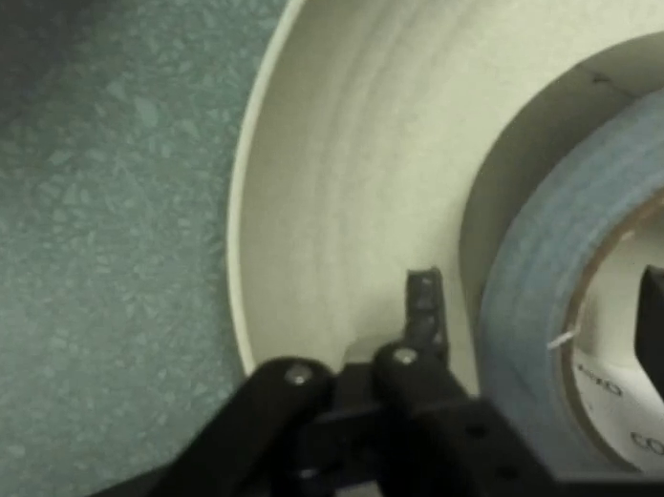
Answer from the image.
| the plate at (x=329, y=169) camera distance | 7.0 in. |
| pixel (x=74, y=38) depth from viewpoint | 7.3 in. |
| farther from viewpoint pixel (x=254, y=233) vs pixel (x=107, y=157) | Pixel (x=107, y=157). |
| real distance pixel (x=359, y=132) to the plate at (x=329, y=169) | 0.5 in. |
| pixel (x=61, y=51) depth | 7.4 in. |
